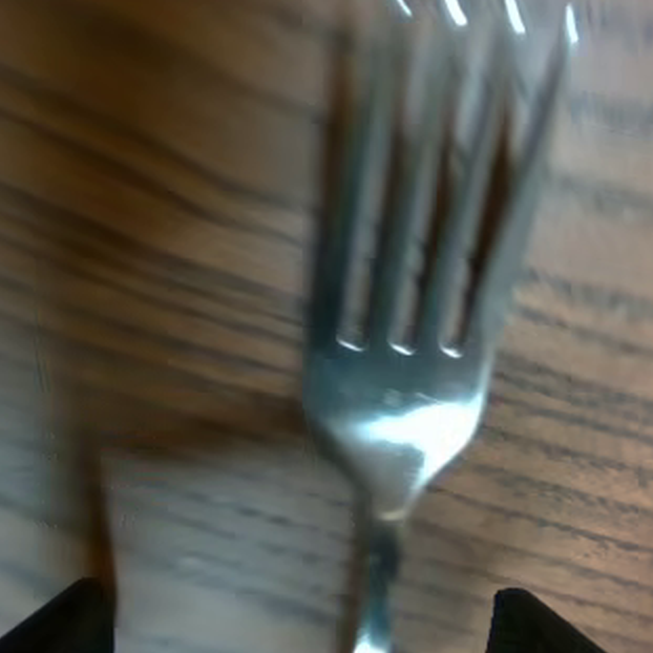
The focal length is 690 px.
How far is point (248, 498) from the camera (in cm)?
9.3
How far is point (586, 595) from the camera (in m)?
0.106
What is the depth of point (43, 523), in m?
0.092
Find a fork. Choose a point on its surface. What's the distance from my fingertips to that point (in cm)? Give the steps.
Where the fingertips would meet: at (298, 611), depth ≈ 9.5 cm
Fork: at (393, 395), depth ≈ 9.0 cm
Forward = object depth - fingertip depth = 9.0 - 9.5 = -0.5 cm
Right of the fingertips ≈ 1.3 cm
Down from the fingertips ≈ -3.0 cm
Straight-line distance = √(forward² + right² + down²) = √((-0.5)² + 1.3² + (-3.0)²) = 3.3 cm
